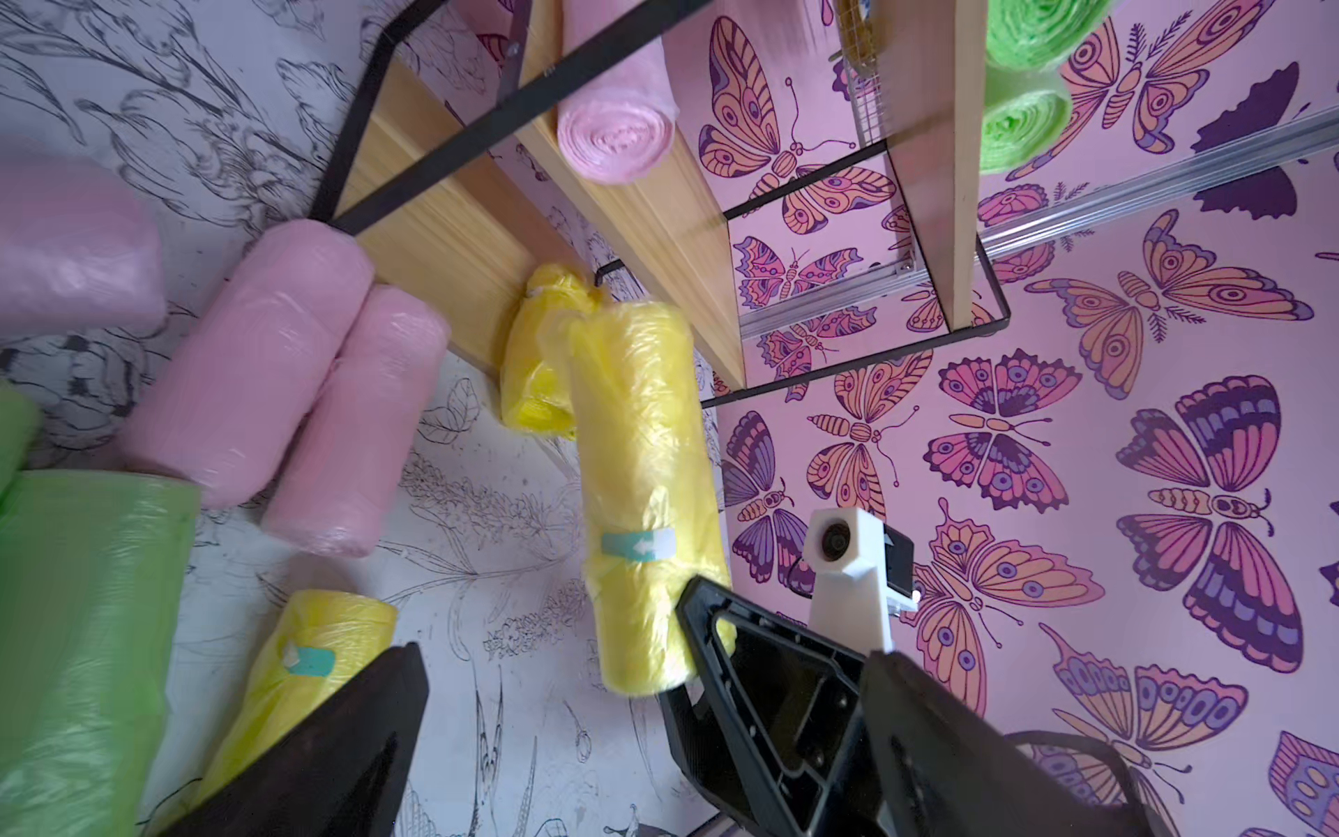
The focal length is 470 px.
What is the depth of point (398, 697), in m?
0.09
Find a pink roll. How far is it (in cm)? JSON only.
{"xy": [211, 425], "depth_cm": 19.3}
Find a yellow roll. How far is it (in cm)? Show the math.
Pixel: (653, 527)
Edge pixels: (584, 507), (713, 485)
Size in the image = √((713 - 584)² + (507 - 485)²) = 131 px
Physical size ≈ 5.1 cm
Depth = focal length · physical size / size in the image = 470 · 5.1 / 131 = 18.3 cm
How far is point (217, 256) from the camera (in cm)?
24.2
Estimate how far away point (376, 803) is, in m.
0.08
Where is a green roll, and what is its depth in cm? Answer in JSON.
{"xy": [95, 530], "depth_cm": 15.3}
